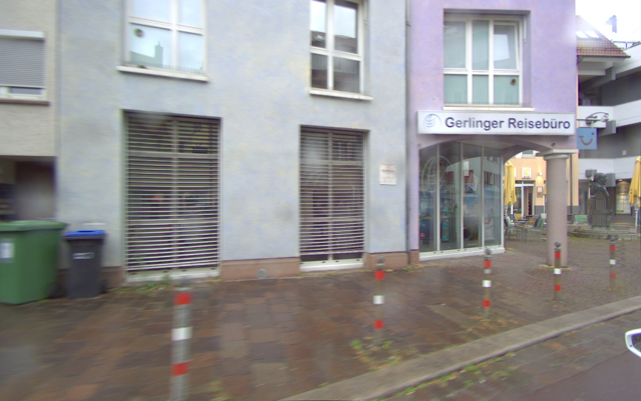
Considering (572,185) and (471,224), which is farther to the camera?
(572,185)

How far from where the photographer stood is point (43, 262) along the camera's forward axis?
4.59m

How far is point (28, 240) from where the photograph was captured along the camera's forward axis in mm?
4378

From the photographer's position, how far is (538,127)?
24.3ft

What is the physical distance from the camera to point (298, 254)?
6852 millimetres

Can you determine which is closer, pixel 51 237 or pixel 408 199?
pixel 51 237

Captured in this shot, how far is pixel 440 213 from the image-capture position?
29.6 ft

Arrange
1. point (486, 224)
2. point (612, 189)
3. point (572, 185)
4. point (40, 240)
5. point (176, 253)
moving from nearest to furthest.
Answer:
point (40, 240), point (176, 253), point (486, 224), point (572, 185), point (612, 189)

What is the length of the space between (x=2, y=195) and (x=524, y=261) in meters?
12.3

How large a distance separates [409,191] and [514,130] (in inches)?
108

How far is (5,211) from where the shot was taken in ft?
24.7

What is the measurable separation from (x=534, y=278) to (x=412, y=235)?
2.43m

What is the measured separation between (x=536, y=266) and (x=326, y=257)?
4854 mm

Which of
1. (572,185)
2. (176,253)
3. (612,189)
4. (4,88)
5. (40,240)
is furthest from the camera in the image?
(612,189)

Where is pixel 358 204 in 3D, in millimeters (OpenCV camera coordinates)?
(763, 37, 7086)

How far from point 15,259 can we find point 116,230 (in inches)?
50.8

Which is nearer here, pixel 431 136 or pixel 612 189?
pixel 431 136

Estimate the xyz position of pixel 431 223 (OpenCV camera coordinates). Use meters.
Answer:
(2.81, 0.51, 8.54)

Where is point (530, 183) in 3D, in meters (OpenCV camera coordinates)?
(14.11, -1.25, 22.37)

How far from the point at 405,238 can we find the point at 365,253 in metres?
1.03

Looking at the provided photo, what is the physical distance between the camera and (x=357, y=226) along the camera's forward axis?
23.3 ft

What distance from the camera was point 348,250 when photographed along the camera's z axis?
702 centimetres

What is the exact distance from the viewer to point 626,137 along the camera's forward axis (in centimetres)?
2334
